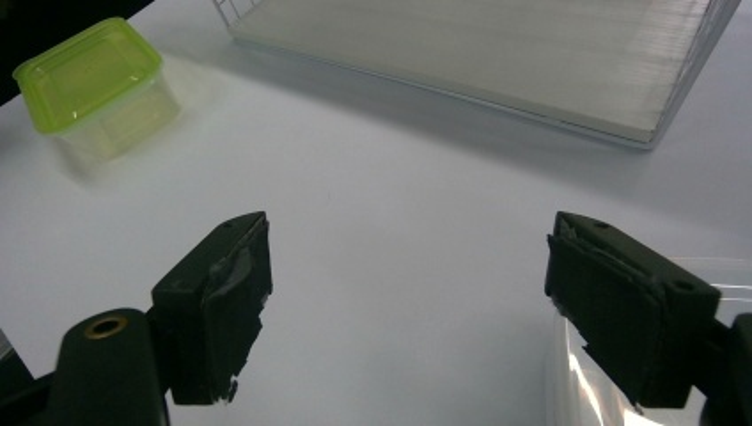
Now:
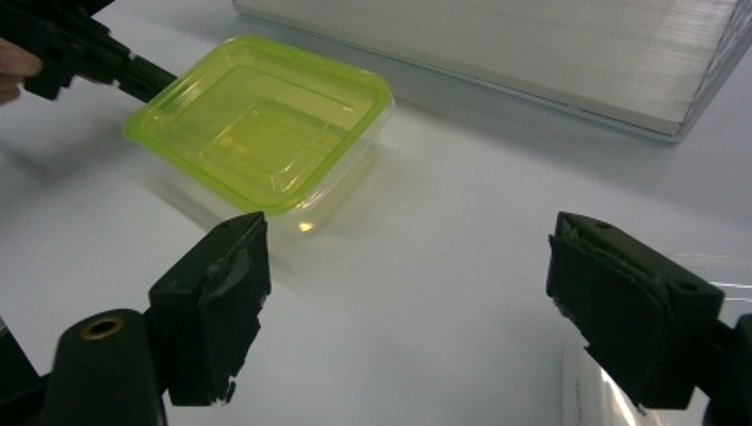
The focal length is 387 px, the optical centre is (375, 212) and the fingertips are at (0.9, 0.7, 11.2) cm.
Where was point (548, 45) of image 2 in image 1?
[528, 60]
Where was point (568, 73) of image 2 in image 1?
[547, 86]
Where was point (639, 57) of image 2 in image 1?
[613, 69]
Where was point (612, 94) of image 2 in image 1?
[589, 106]
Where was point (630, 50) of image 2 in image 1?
[605, 63]
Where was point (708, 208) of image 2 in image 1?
[684, 212]
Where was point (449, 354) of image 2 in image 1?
[436, 359]
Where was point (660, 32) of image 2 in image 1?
[632, 45]
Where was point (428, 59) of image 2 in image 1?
[413, 76]
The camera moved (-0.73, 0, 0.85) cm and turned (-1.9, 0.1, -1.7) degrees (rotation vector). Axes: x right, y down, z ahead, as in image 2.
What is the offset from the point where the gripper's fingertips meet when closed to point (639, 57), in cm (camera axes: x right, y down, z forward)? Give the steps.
Match in image 1: (613, 69)
Lens distortion: small
Corrected for the turn = (613, 69) rotated by (1.9, -0.1, 1.7) degrees = (619, 62)
Disparity in x = 619 − 639 = -20 px
Pixels from centre = 619 − 375 = 244 px
Depth = (focal length × move right − pixels from centre × move ahead) / disparity = (387 × (-0.73) − 244 × 0.85) / (-20) = (-282.51 − 207.4) / (-20) = -489.91 / (-20) = 24.5 cm
Right of the camera ≈ 16.9 cm
Down from the camera ≈ -9.9 cm
Offset = (right, down, depth) − fingertips = (16.9, -9.9, 24.5) − (0.9, 0.7, 11.2) = (16.0, -10.6, 13.3) cm
If I closed now, would that point be between the fingertips? no
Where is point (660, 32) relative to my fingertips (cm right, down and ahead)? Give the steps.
Match in image 1: (632, 45)
Lens distortion: small
Corrected for the turn = (632, 45) rotated by (1.9, -0.1, 1.7) degrees = (640, 38)
Disparity in x = 640 − 660 = -20 px
Pixels from centre = 640 − 375 = 265 px
Depth = (focal length × move right − pixels from centre × move ahead) / disparity = (387 × (-0.73) − 265 × 0.85) / (-20) = (-282.51 − 225.25) / (-20) = -507.76 / (-20) = 25.4 cm
Right of the camera ≈ 18.9 cm
Down from the camera ≈ -11.9 cm
Offset = (right, down, depth) − fingertips = (18.9, -11.9, 25.4) − (0.9, 0.7, 11.2) = (18.0, -12.6, 14.2) cm
If I closed now, would that point be between the fingertips? no
